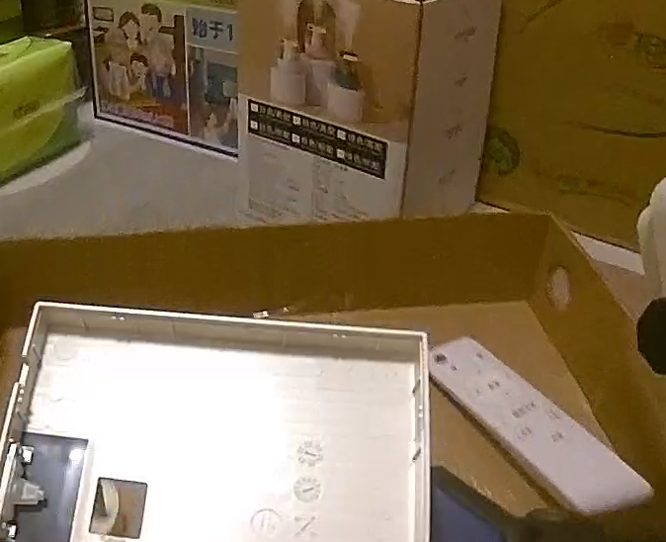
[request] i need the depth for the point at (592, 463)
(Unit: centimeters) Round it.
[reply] 33 centimeters
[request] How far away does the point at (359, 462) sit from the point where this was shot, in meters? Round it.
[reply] 0.14 meters
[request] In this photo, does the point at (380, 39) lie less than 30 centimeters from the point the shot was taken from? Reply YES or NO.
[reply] NO
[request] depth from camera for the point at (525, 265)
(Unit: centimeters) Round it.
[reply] 45 centimeters
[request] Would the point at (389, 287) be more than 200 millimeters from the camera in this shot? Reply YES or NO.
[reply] YES
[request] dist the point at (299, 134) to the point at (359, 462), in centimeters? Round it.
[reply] 36 centimeters
